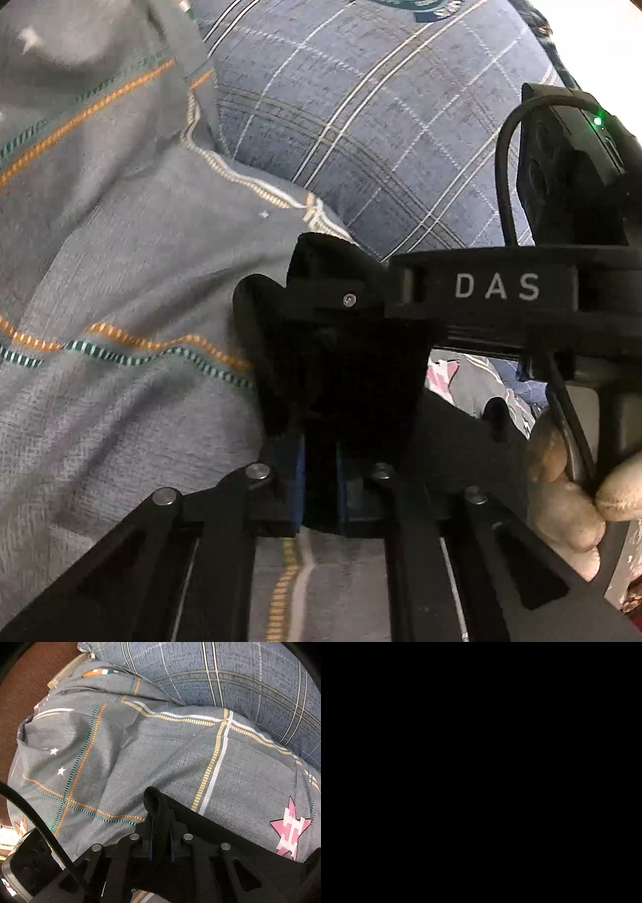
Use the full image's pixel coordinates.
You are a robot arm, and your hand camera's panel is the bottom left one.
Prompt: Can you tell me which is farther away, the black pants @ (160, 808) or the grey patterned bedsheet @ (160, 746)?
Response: grey patterned bedsheet

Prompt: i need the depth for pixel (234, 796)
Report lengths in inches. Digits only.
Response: 5.4

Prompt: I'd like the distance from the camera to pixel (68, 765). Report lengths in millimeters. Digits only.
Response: 165

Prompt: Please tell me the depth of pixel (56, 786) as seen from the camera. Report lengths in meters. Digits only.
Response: 0.156

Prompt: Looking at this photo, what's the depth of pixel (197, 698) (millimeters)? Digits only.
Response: 194

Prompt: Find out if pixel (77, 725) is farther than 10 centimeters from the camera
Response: yes

